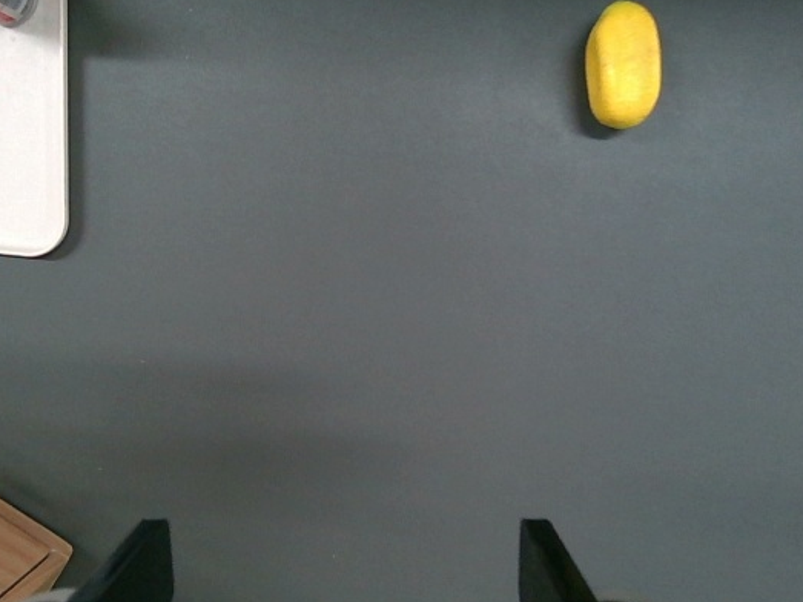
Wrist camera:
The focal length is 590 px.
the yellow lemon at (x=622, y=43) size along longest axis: 9 cm
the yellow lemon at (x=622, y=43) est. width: 5 cm
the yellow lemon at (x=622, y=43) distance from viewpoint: 40 cm
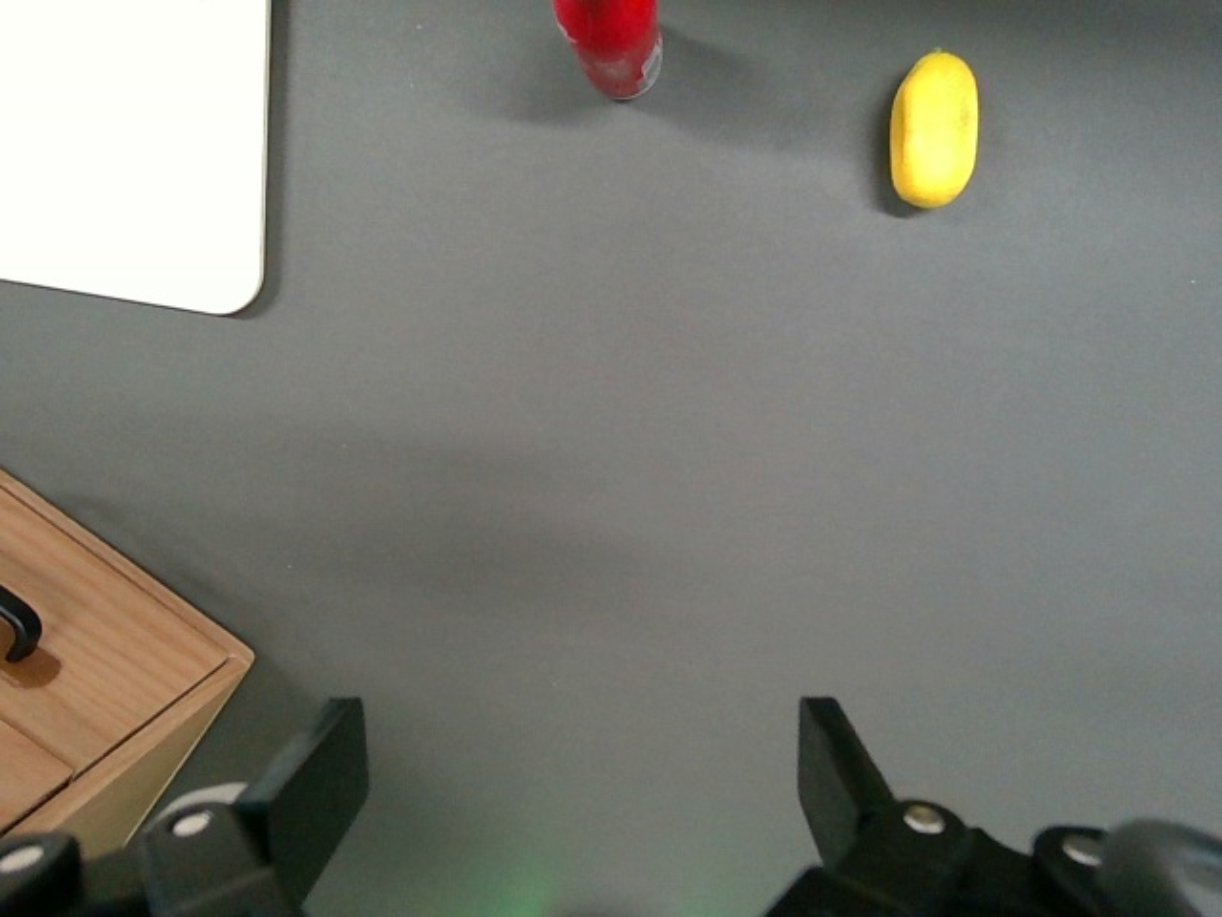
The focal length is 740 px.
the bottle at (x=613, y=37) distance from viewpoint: 35 cm
